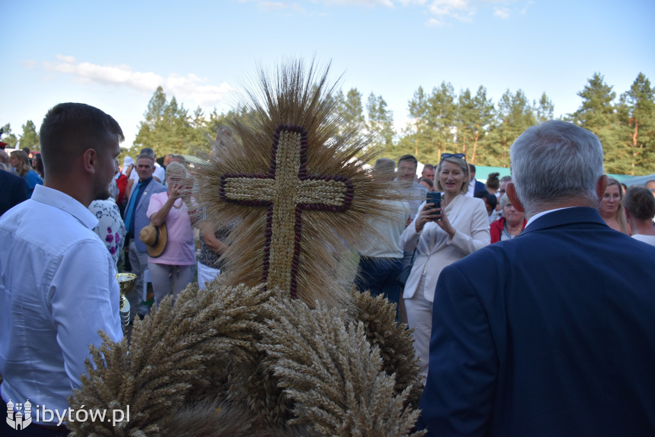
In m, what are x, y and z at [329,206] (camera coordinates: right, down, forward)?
(0.01, -0.04, 1.34)

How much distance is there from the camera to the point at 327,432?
90cm

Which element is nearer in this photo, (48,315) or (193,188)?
(48,315)

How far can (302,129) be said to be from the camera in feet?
4.44

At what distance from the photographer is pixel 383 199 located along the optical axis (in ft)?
4.41

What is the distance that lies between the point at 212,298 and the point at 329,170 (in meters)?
0.57

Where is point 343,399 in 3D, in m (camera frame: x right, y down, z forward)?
(0.04, 0.43, 0.95)

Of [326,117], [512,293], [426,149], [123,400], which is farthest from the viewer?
[426,149]

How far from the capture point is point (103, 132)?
1.45 metres

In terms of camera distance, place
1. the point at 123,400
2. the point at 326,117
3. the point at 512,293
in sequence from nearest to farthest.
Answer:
the point at 123,400 < the point at 512,293 < the point at 326,117

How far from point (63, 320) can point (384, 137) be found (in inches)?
46.1

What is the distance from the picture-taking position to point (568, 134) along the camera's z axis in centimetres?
121

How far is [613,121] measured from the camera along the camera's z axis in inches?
1233

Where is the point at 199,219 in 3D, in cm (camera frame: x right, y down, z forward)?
(-49, 0, 153)

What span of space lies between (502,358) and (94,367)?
1145 millimetres

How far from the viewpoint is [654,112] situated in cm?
2795

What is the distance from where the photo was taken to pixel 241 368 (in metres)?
1.22

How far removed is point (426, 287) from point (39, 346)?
2.57 m

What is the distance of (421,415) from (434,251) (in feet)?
7.49

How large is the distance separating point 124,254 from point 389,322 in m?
5.82

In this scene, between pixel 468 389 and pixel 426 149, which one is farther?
pixel 426 149

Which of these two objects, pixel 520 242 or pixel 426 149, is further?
pixel 426 149

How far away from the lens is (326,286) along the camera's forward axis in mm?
1350
